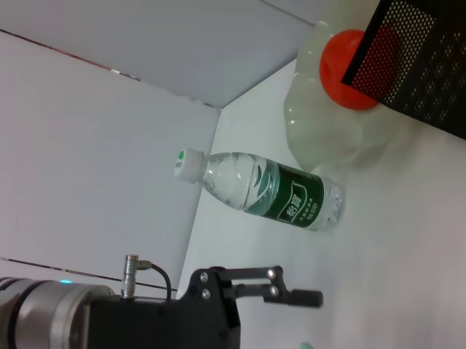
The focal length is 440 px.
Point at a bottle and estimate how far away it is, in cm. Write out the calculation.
Location: (256, 185)
Edge pixels: (177, 160), (342, 212)
Span in pixels = sqrt((342 - 177)**2 + (212 - 160)**2) = 173 px
Real span ~ 17.9 cm
Distance from the camera = focal length * real span / span in pixels = 440 * 17.9 / 173 = 45.5 cm
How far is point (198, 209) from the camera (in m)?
0.929
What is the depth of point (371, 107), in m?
0.455
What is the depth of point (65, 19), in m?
0.739
